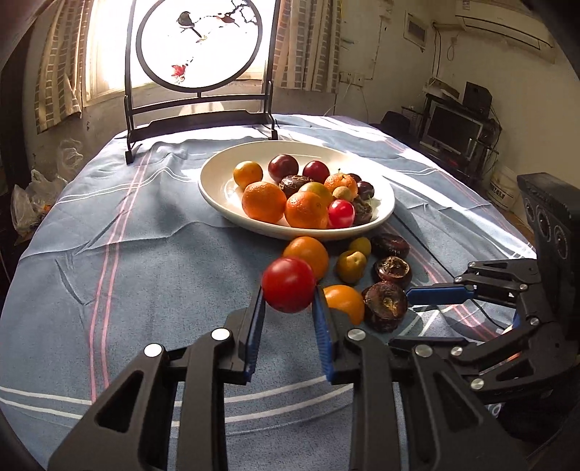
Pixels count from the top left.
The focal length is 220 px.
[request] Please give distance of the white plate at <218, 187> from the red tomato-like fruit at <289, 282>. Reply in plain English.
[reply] Measured in 3D, the distance from the white plate at <218, 187> to the red tomato-like fruit at <289, 282> is 20.4 centimetres.
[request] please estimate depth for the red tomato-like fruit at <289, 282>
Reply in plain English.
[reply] The estimated depth of the red tomato-like fruit at <289, 282> from the camera is 10.8 centimetres.
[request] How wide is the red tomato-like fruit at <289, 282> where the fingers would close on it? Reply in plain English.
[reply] A grasp on the red tomato-like fruit at <289, 282> requires a jaw opening of about 2.8 centimetres.
